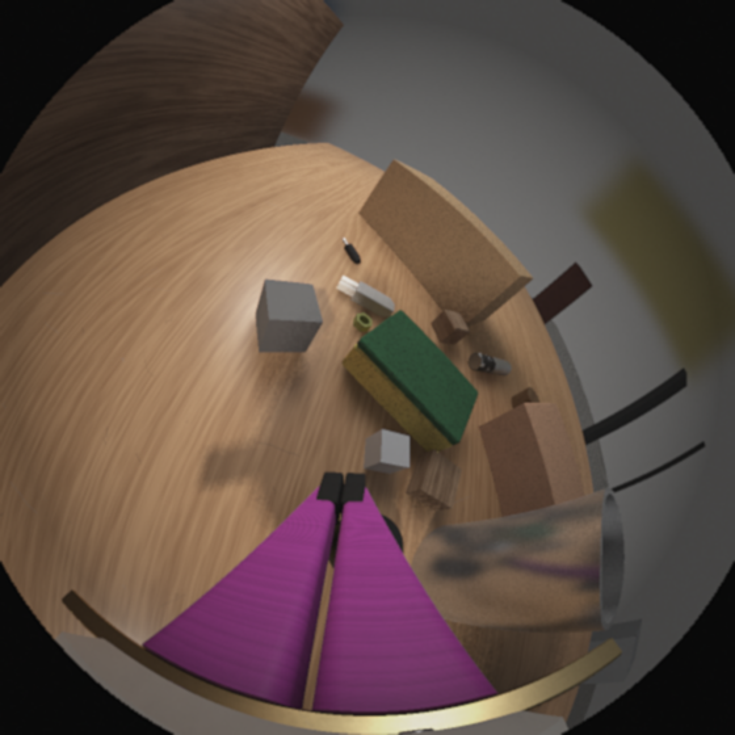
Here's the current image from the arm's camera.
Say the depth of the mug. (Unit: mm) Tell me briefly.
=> About 64 millimetres.
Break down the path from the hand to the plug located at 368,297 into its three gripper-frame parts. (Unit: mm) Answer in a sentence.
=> You'd move 10 millimetres right, 101 millimetres up and 105 millimetres forward.
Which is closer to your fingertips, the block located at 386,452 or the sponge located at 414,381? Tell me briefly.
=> The block.
